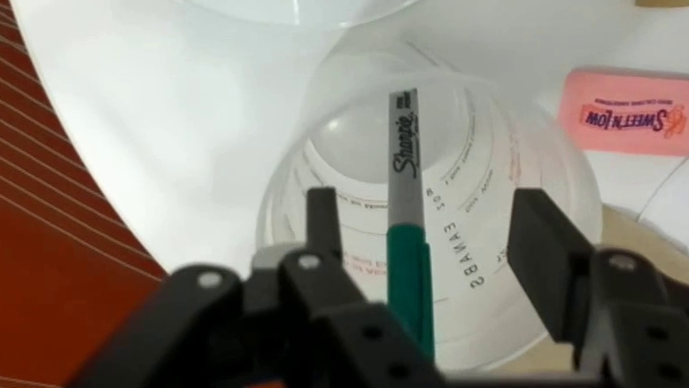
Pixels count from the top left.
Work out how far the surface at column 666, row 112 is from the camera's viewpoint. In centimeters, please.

28.5 centimeters.

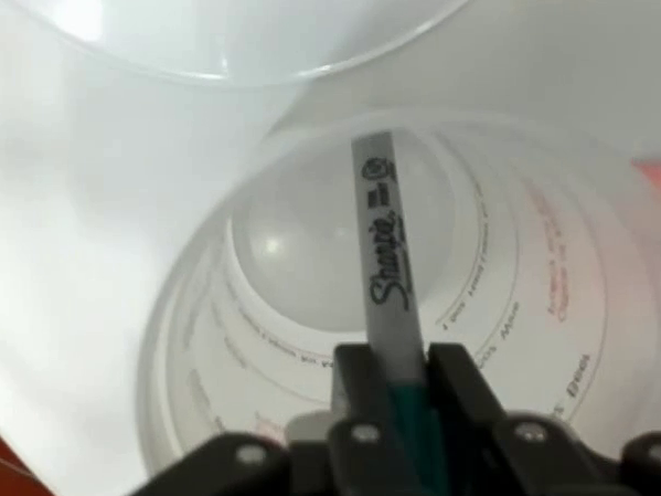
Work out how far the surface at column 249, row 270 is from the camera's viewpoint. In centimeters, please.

23.0 centimeters.

